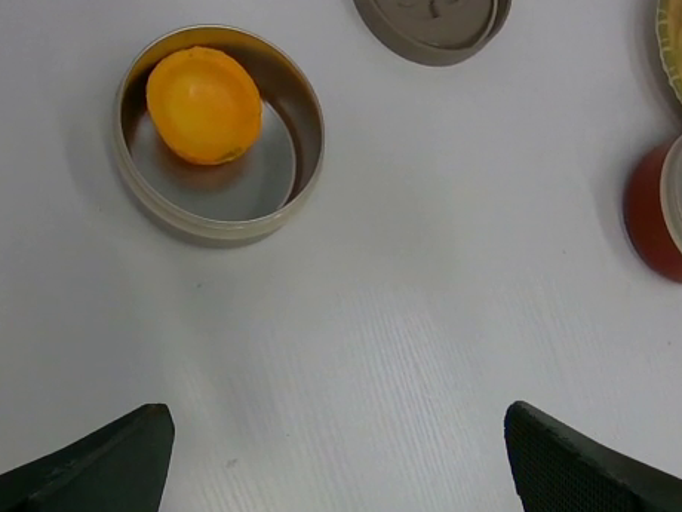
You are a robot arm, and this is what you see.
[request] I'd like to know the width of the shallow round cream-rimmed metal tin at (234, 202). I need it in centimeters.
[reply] It measures about 11.6 centimeters.
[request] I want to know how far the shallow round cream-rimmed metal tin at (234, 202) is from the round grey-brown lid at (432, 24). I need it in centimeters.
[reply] roughly 19.1 centimeters
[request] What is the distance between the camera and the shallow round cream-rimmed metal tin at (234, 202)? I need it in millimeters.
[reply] The shallow round cream-rimmed metal tin at (234, 202) sits about 352 millimeters away.
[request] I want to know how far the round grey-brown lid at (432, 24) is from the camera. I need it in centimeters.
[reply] Roughly 39.6 centimeters from the viewpoint.
